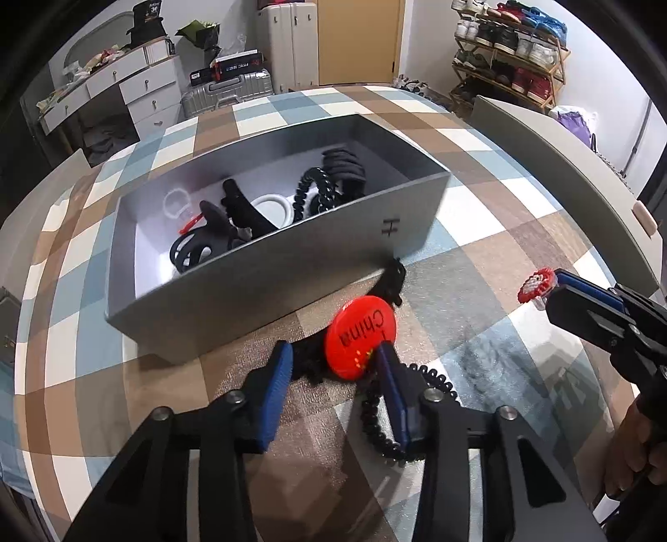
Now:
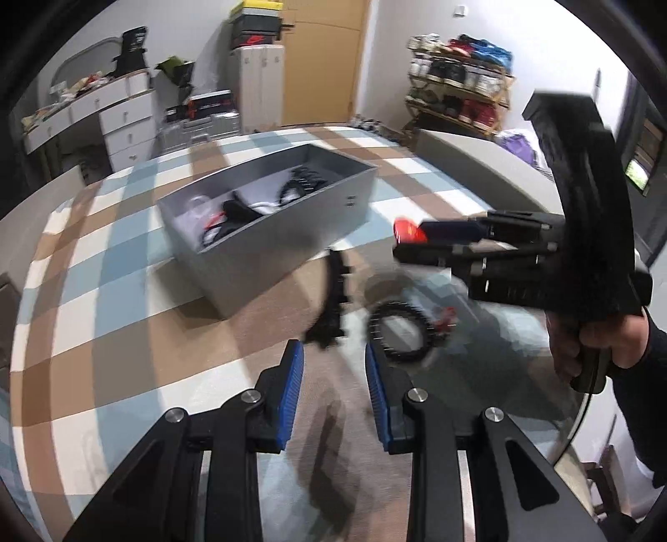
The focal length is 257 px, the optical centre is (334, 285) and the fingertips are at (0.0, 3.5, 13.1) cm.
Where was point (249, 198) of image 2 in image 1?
[256, 189]
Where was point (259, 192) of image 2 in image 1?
[273, 180]
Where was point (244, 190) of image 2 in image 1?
[248, 177]
